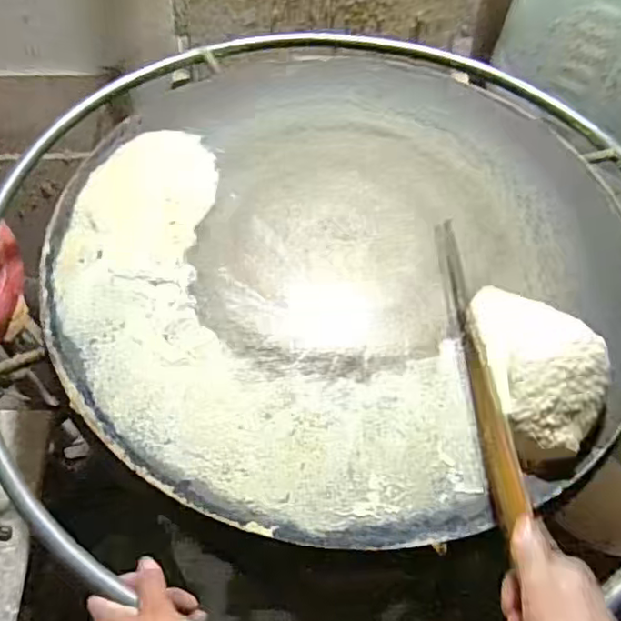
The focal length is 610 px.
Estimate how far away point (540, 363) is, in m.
0.517
